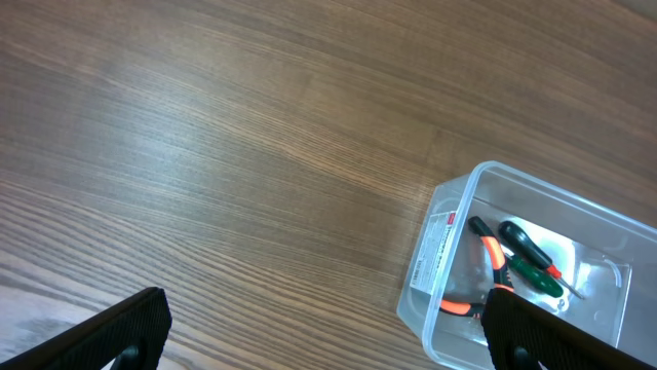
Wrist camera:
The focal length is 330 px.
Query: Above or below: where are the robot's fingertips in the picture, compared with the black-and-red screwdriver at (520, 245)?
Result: Below.
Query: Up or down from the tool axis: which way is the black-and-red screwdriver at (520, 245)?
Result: down
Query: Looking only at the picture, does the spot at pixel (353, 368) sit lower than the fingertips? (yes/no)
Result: Yes.
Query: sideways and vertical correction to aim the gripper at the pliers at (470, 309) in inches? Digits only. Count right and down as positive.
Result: 6.2, 8.4
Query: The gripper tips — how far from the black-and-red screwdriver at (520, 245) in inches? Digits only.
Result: 14.4
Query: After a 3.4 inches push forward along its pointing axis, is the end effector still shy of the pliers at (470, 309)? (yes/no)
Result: Yes.
